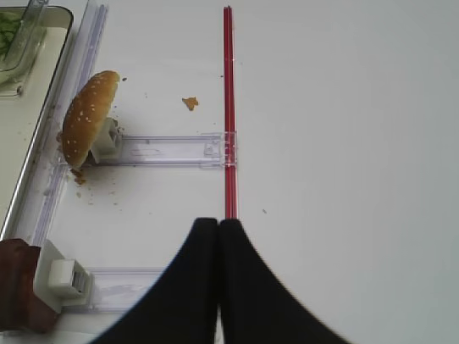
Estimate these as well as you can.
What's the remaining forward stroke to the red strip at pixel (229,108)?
323mm

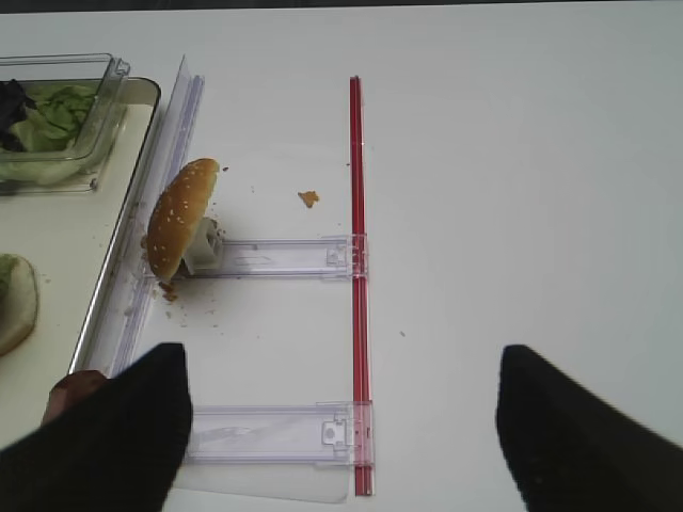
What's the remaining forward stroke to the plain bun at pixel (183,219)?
218mm

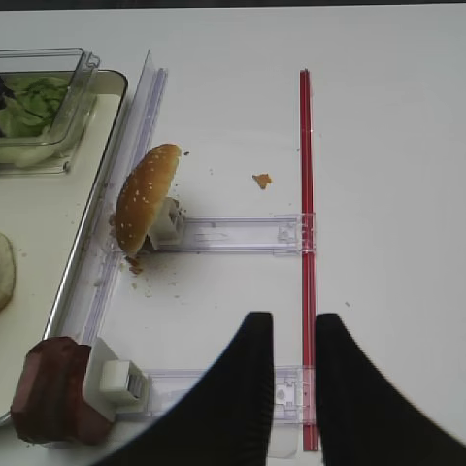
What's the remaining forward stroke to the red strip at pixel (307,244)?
267mm

